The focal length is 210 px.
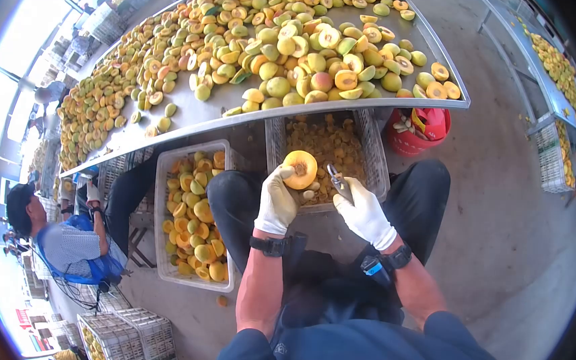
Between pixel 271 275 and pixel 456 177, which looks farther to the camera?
pixel 456 177

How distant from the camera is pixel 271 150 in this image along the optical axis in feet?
2.12

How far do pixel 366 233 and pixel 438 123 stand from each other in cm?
49.4

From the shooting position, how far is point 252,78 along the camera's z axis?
1.898ft

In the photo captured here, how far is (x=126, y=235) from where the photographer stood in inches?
27.66

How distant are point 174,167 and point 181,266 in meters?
0.41

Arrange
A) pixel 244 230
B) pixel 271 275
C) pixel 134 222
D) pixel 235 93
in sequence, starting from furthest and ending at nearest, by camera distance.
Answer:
pixel 134 222
pixel 235 93
pixel 244 230
pixel 271 275

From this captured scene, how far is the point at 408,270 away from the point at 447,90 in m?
0.46

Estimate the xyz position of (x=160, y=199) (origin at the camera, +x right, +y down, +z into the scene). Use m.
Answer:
(-0.507, 0.076, 0.711)

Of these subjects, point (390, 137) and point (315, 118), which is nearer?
point (390, 137)

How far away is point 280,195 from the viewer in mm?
379

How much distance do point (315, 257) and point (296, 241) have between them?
147 mm

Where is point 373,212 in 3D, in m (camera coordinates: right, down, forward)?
(0.149, 0.057, 0.337)

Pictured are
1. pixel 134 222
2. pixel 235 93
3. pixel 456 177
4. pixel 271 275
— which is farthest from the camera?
pixel 134 222

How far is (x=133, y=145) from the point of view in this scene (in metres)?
0.60

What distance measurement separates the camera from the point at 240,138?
95.1cm

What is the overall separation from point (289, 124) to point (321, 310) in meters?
0.76

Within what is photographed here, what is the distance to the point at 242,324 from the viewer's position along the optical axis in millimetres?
303

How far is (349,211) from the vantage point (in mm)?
352

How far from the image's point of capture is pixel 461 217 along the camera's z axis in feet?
2.23

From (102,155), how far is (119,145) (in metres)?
0.18

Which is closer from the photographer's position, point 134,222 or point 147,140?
point 147,140

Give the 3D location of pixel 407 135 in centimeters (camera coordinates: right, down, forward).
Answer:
(43.1, -16.1, 64.4)
